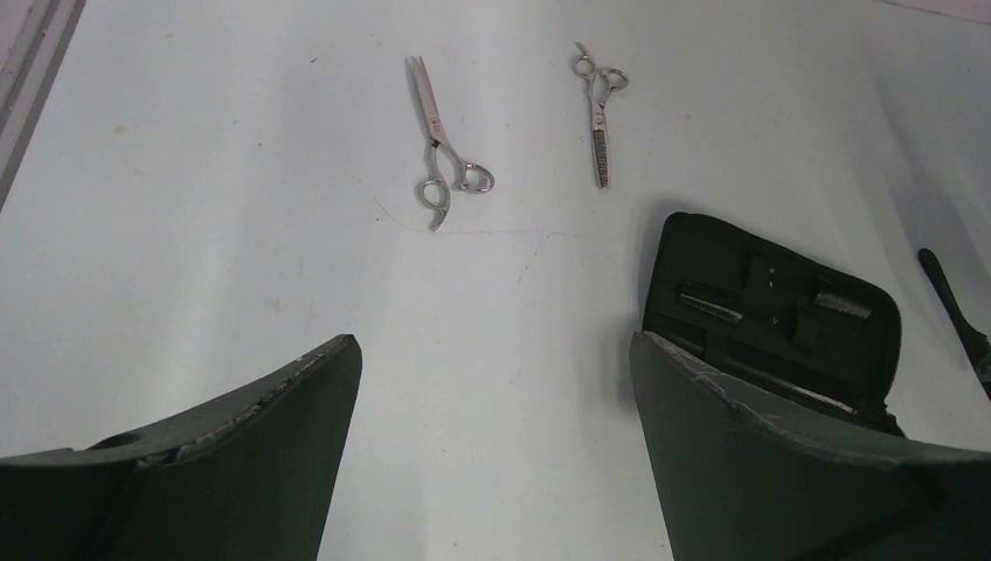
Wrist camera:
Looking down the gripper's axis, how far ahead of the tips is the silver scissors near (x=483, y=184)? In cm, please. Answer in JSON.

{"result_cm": 24.0}

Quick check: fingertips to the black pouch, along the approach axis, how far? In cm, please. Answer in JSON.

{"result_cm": 15.6}

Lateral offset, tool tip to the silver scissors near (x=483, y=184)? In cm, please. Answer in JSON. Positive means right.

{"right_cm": -1.1}

